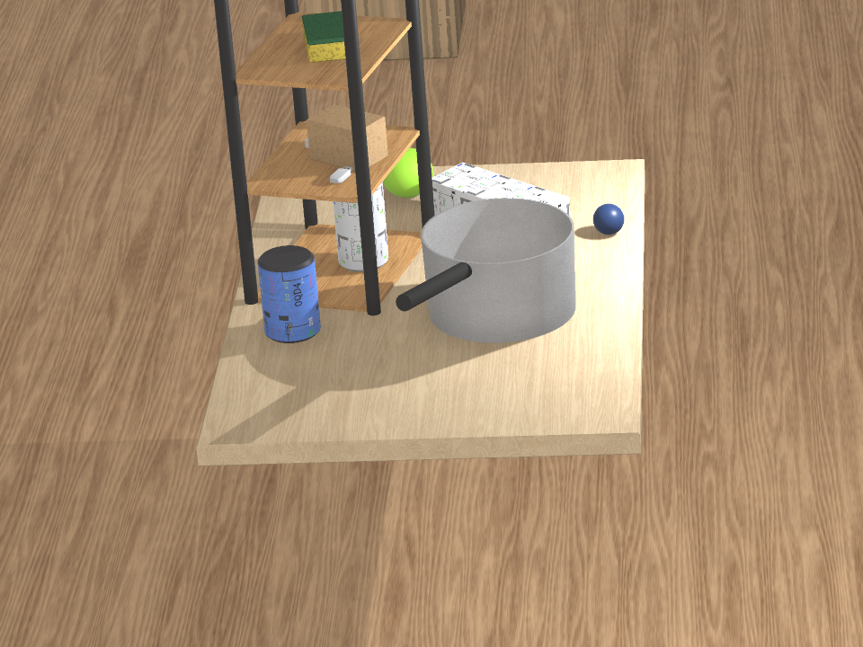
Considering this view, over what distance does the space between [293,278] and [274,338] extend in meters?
0.094

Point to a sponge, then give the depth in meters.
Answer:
(324, 36), 4.418 meters

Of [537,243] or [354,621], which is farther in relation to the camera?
[354,621]

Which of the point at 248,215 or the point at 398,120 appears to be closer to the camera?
the point at 248,215

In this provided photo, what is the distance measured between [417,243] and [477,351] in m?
0.332

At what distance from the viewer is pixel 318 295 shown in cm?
452.8

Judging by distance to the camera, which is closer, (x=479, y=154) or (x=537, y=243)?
(x=537, y=243)

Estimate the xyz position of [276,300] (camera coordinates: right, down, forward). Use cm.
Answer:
(-20.1, -3.0, 439.2)

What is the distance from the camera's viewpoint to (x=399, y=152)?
14.887 feet

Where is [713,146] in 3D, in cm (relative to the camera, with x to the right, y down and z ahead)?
(56.8, -35.6, 683.3)

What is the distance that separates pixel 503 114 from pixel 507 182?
7.878 feet

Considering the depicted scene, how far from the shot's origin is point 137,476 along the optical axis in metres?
5.772

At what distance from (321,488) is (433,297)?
1330 mm

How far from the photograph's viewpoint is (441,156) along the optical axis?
687.9 cm

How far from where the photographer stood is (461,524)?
5.555m

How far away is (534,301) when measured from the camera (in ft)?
14.322

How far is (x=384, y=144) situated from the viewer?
4.515 metres

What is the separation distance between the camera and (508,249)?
4.534 m

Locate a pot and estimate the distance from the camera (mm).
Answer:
(497,270), 4333 mm
